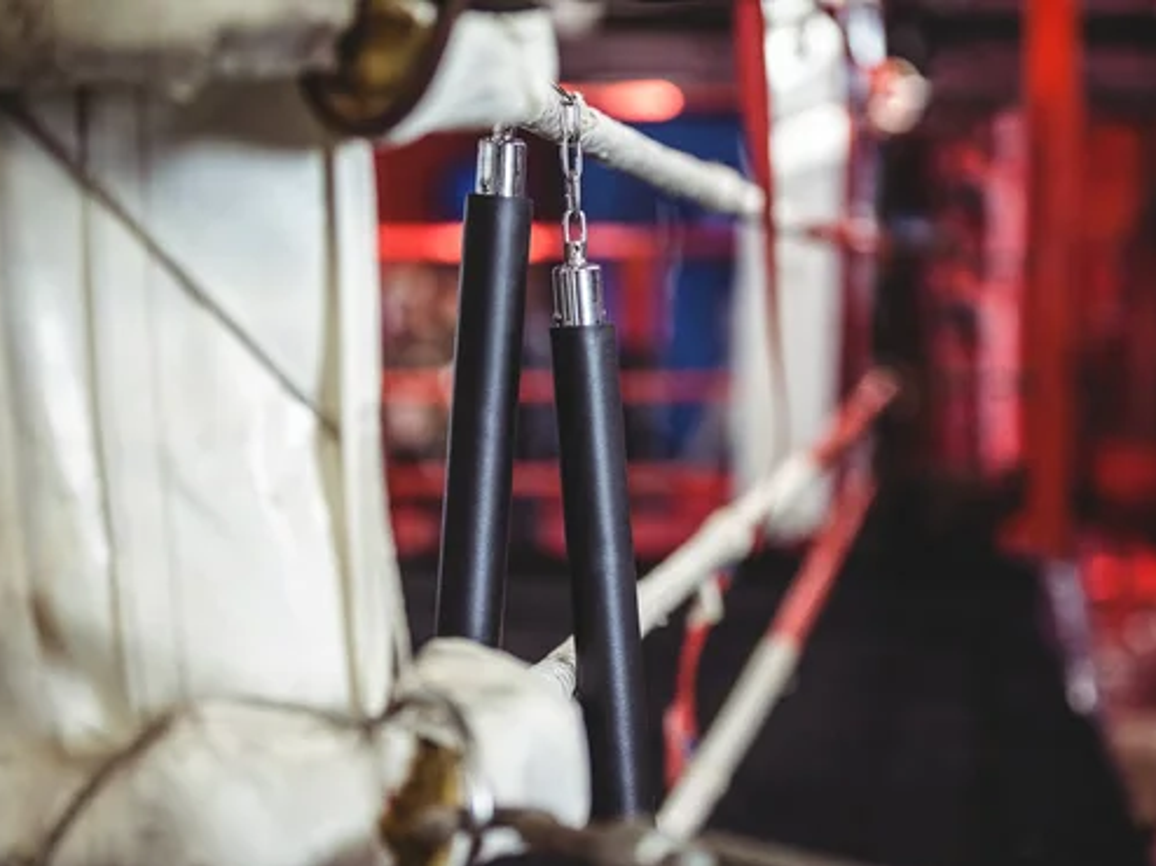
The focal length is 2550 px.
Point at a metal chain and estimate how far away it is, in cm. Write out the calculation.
Position in the image: (572, 176)
Opposite edges: (569, 92), (574, 260)
Apparent span = sqrt((574 - 569)^2 + (260 - 92)^2) = 168 px
Real span ≈ 8.5 cm
Depth = focal length * real span / apparent span = 2550 * 8.5 / 168 = 129.0 cm
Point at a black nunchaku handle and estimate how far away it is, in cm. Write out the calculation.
Position in the image: (600, 567)
Opposite edges: (581, 328), (623, 815)
Apparent span = sqrt((623 - 581)^2 + (815 - 328)^2) = 489 px
Real span ≈ 24.3 cm
Depth = focal length * real span / apparent span = 2550 * 24.3 / 489 = 126.7 cm
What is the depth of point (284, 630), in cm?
112.8
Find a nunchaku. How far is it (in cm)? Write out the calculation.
Position in the image: (576, 457)
Opposite edges: (499, 134), (597, 815)
Apparent span = sqrt((597 - 499)^2 + (815 - 134)^2) = 688 px
Real span ≈ 34.2 cm
Depth = focal length * real span / apparent span = 2550 * 34.2 / 688 = 126.8 cm
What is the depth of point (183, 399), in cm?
110.8
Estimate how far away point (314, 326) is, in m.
1.127
